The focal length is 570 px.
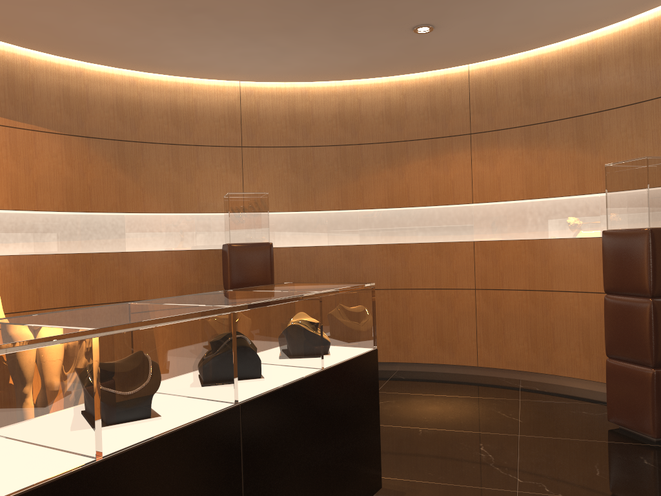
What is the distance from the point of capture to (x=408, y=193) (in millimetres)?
6427

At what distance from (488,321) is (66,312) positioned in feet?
15.7

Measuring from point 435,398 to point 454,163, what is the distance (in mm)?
2524

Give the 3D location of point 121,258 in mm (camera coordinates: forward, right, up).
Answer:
(5880, -2152, -103)

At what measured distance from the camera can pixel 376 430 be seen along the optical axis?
3.22 metres

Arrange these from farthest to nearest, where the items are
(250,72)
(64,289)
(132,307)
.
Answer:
(250,72), (64,289), (132,307)

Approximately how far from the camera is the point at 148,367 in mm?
1797

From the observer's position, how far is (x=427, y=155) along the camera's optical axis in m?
6.35

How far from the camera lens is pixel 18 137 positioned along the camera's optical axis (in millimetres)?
5191

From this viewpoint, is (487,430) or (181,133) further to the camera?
(181,133)

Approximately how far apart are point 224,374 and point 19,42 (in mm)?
4375

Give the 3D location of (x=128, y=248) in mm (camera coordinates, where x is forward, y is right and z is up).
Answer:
(5935, -2092, -3)

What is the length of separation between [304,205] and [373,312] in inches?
138

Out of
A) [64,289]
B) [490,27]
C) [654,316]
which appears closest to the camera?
[654,316]

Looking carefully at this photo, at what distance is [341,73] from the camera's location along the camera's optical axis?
244 inches

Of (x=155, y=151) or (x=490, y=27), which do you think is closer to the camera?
(x=490, y=27)

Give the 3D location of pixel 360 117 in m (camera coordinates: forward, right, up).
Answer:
(6.55, 0.34, 1.50)

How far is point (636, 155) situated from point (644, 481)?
283 centimetres

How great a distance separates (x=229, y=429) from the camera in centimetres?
212

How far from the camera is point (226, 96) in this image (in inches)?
253

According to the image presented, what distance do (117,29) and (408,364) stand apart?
4.47 meters

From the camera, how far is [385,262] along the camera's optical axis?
651cm

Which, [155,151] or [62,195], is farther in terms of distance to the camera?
[155,151]
